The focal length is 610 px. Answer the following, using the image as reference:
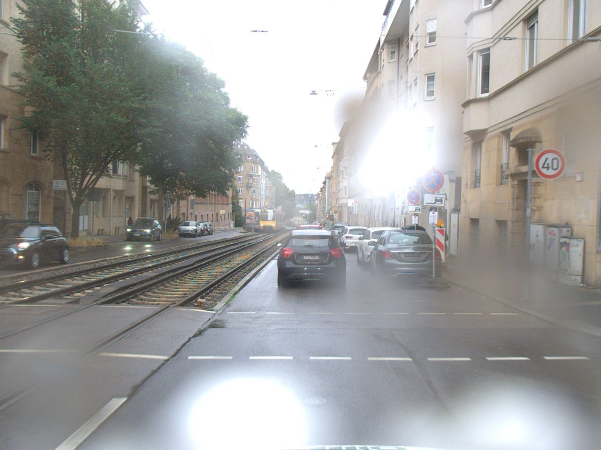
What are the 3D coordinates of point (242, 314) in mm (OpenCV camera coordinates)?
(-988, 1476, 10486)

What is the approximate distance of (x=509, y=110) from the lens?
2015cm

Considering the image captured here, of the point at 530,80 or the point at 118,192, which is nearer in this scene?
the point at 530,80

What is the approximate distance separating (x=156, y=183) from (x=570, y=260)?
4623 cm

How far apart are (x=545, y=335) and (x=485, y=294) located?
490 centimetres

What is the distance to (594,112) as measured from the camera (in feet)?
45.4

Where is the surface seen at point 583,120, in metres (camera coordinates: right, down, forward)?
(6.88, -2.43, 14.46)

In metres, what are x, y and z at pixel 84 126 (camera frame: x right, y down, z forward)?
(-10.39, -4.52, 29.69)

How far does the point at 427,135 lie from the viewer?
105ft

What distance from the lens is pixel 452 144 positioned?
31.2 m

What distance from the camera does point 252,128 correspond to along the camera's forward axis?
54.8m

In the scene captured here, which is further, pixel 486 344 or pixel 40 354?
pixel 486 344

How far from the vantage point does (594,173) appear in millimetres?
13794

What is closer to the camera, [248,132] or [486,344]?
[486,344]

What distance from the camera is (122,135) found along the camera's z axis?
30.9 meters

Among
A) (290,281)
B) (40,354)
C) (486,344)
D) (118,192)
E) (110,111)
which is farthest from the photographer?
(118,192)

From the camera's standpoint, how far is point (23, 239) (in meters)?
20.2

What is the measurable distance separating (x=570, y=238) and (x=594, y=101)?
314cm

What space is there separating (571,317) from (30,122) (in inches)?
1039

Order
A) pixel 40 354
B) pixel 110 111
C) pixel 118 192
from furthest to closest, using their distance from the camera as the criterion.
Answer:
pixel 118 192 > pixel 110 111 > pixel 40 354

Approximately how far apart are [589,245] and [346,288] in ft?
19.1

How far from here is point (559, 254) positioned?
1478 centimetres

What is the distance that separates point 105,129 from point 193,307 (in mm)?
21562
